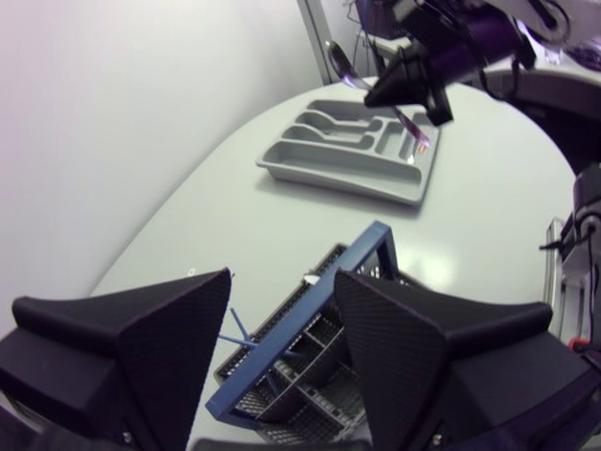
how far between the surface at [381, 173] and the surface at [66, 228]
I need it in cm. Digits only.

73.7

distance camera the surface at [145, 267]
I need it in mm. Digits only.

588

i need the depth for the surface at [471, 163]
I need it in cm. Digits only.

50.5

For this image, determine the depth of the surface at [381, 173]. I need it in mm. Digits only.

553

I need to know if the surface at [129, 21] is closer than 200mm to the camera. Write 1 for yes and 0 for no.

0

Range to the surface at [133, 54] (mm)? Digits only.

532

